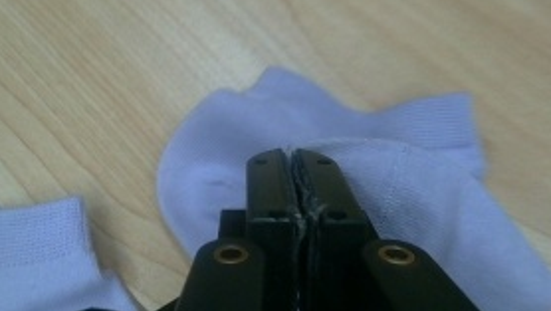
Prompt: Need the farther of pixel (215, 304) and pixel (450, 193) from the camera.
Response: pixel (450, 193)

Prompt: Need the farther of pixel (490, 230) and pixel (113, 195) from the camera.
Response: pixel (113, 195)

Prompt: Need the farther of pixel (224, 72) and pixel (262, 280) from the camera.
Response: pixel (224, 72)

